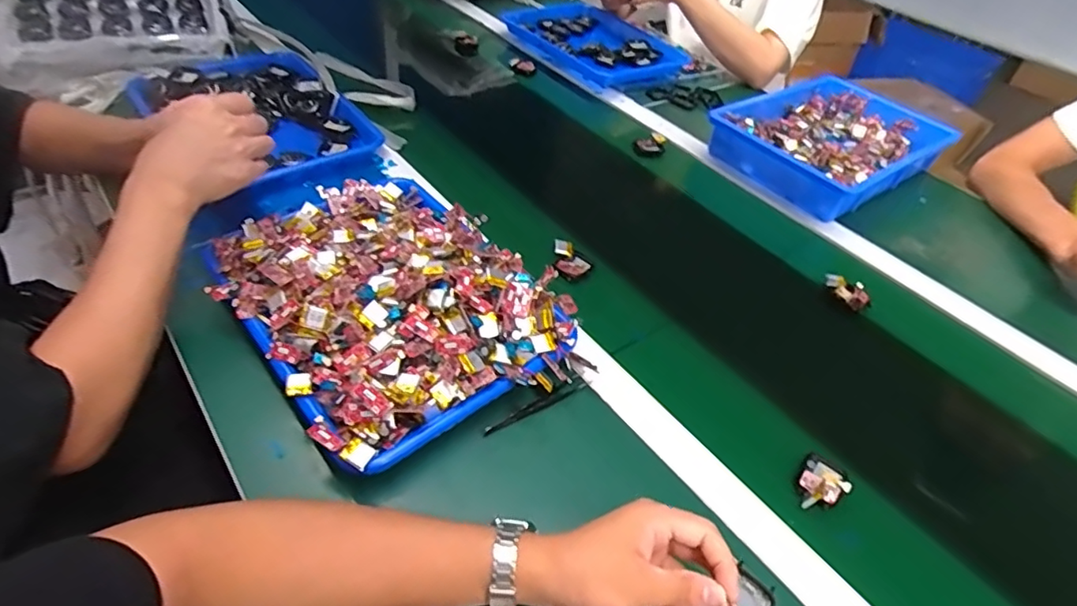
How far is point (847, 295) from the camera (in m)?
0.672
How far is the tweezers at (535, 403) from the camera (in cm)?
52.7
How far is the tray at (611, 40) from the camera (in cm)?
113.5
